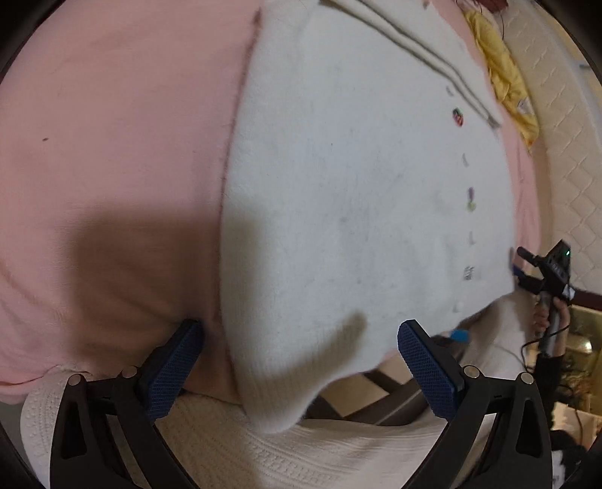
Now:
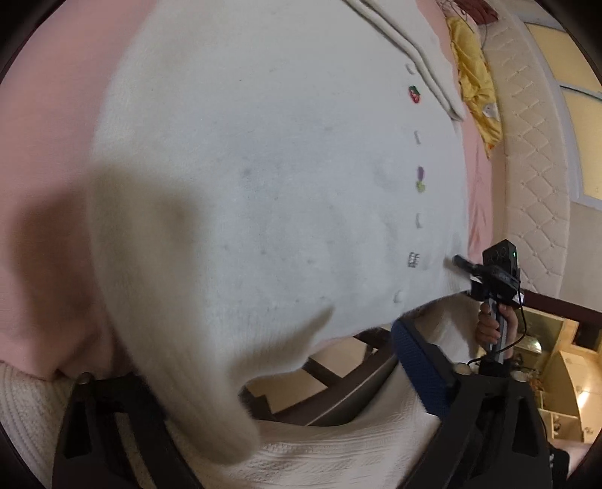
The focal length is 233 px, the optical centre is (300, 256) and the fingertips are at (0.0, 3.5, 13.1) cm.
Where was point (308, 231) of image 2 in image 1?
[390, 262]
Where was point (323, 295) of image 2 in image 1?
[401, 310]
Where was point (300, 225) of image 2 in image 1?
[385, 258]
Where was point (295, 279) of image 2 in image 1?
[382, 300]
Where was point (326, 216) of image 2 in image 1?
[402, 248]
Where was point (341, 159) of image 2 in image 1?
[410, 199]
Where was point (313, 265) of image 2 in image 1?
[394, 288]
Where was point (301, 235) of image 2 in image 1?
[386, 266]
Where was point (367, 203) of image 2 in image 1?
[431, 232]
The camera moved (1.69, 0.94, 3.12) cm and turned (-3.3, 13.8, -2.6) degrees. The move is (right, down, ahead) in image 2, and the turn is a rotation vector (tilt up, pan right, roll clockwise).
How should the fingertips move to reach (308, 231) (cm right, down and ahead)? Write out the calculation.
Same point in image 1: (390, 262)
Lens distortion: too large to triangulate
Depth ~ 11.5 cm
Right of the camera = (x - centre x) * depth / focal length = (308 - 300) * 11.5 / 233 = 0.4 cm
Down from the camera = (y - centre y) * depth / focal length = (231 - 256) * 11.5 / 233 = -1.2 cm
From the fingertips = (right, down, depth) - fingertips = (0.4, -1.2, 11.5) - (0.0, 3.5, 13.1) = (0.4, -4.7, -1.6) cm
Between the fingers? no
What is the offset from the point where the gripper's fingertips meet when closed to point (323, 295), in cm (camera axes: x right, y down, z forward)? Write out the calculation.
Same point in image 1: (401, 310)
Lens distortion: too large to triangulate
Depth ~ 12.7 cm
Right of the camera = (x - centre x) * depth / focal length = (323 - 300) * 12.7 / 233 = 1.3 cm
Down from the camera = (y - centre y) * depth / focal length = (295 - 256) * 12.7 / 233 = 2.1 cm
From the fingertips = (right, down, depth) - fingertips = (1.3, 2.1, 12.7) - (0.0, 3.5, 13.1) = (1.3, -1.4, -0.4) cm
Between the fingers? maybe
